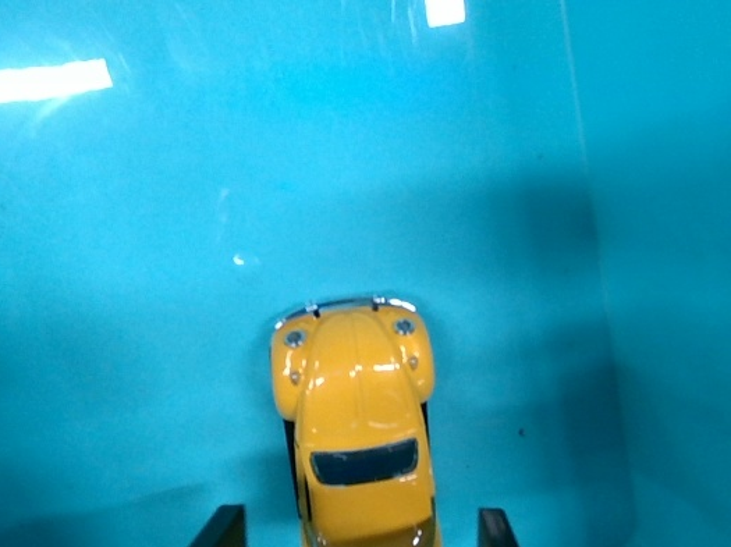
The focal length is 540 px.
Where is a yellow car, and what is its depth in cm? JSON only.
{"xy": [351, 361], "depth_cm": 15.1}
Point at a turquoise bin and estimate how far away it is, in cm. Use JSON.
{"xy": [596, 184], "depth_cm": 17.3}
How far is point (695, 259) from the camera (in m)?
0.140
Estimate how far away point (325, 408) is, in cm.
14.9
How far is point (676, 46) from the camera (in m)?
0.127
